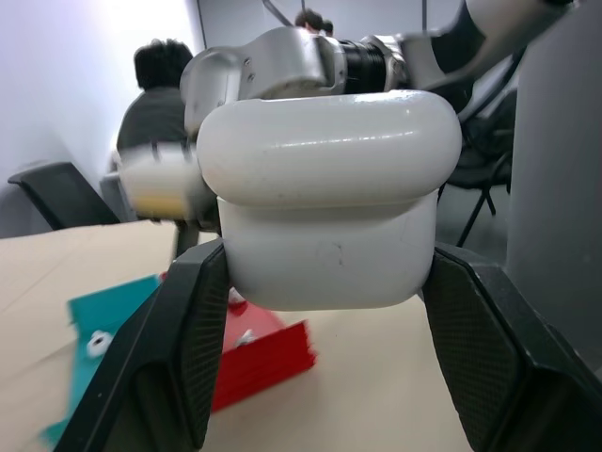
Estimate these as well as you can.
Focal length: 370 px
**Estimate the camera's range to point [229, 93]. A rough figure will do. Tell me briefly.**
21 cm, roughly.

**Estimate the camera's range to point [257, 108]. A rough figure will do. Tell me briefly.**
8 cm, roughly.

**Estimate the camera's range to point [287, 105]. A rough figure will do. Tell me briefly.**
8 cm, roughly.

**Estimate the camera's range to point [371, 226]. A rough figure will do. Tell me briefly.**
8 cm, roughly.

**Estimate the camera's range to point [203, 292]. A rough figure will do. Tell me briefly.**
7 cm, roughly.

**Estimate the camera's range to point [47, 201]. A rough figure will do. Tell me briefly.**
102 cm, roughly.

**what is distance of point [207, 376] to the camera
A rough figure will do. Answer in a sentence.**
The camera is 7 cm from point [207, 376].

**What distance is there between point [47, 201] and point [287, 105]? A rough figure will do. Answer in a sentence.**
They're about 117 cm apart.

